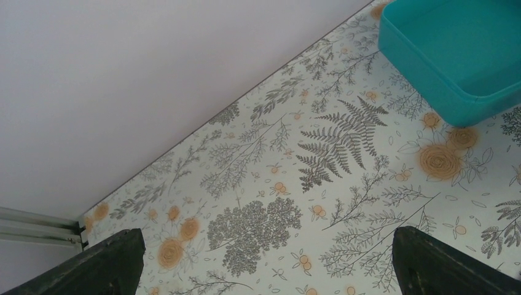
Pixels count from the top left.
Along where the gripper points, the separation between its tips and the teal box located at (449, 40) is 32.8 cm.
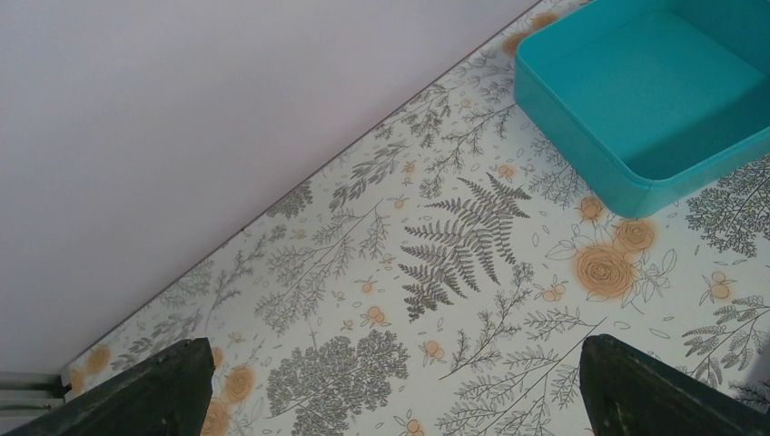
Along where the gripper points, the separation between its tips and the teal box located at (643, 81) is 32.6 cm.
